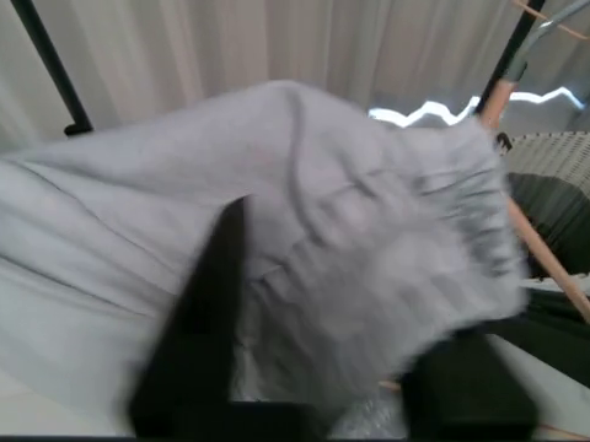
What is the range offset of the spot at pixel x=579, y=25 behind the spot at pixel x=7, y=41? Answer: 0.39 metres
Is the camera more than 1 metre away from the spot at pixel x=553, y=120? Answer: yep
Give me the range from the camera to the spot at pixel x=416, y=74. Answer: 1.52 metres
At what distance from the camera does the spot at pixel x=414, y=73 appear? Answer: 1.52 metres
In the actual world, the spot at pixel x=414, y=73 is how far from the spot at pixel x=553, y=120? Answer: 0.68 metres
